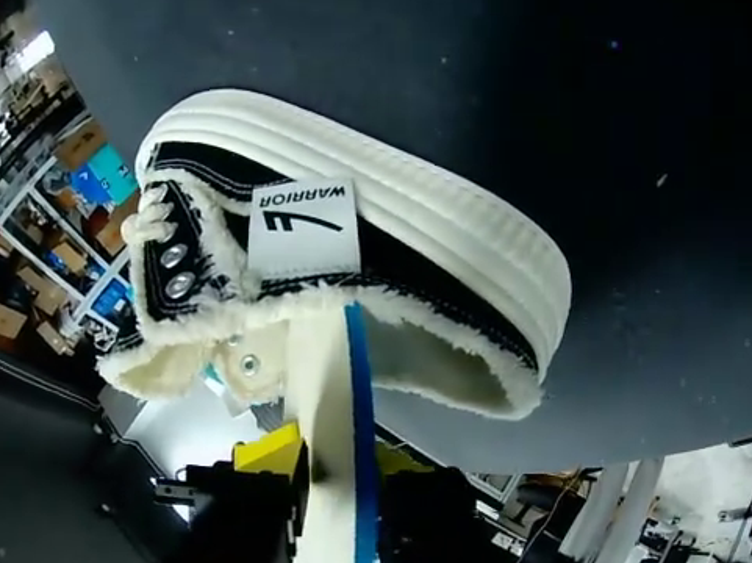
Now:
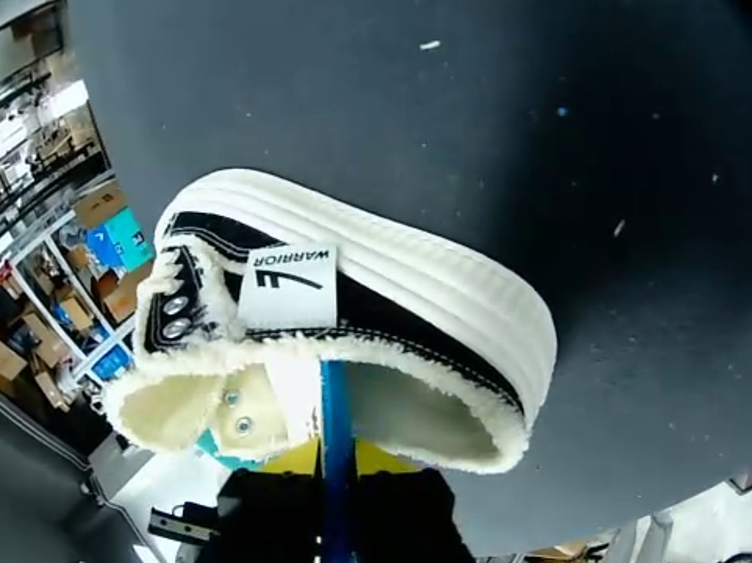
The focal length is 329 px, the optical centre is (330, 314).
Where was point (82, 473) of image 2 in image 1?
[93, 413]
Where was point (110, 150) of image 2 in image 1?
[82, 89]
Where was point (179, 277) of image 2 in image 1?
[171, 219]
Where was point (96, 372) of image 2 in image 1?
[96, 310]
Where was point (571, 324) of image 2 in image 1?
[592, 271]
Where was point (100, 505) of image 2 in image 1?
[115, 443]
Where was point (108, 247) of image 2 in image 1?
[94, 185]
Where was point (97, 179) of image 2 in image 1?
[75, 120]
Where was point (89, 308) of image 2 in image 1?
[82, 248]
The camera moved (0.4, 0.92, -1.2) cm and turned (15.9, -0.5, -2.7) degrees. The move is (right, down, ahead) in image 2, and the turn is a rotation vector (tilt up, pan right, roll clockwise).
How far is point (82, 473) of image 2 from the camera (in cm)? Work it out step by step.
Match in image 1: (93, 413)
Lens distortion: too large to triangulate
Estimated depth: about 286.9 cm
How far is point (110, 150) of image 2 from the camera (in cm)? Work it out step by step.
Match in image 1: (82, 89)
Lens distortion: too large to triangulate
Estimated depth: about 34.2 cm
